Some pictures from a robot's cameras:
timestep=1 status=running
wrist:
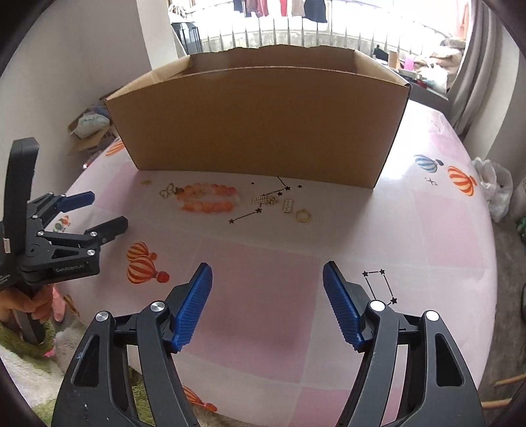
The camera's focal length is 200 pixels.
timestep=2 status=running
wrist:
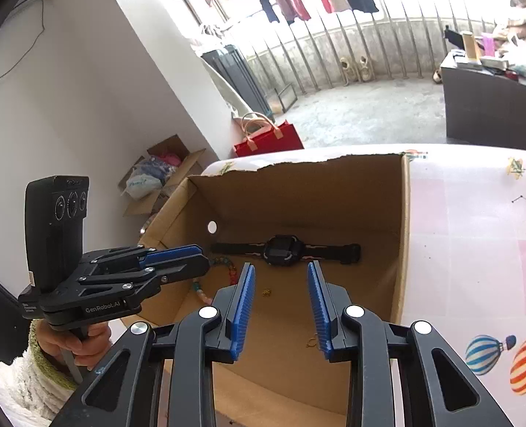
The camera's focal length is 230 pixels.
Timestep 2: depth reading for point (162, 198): 104.7 centimeters
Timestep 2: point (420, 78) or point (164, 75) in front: Point (164, 75)
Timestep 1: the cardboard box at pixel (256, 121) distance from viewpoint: 15.4 centimeters
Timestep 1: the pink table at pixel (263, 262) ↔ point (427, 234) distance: 14.6 centimeters
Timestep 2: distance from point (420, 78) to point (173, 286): 207.4 centimeters
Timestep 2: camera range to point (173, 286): 28.4 centimeters
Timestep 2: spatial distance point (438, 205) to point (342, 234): 12.9 centimeters
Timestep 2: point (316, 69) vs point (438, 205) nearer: Point (438, 205)
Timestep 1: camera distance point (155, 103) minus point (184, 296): 6.6 centimeters
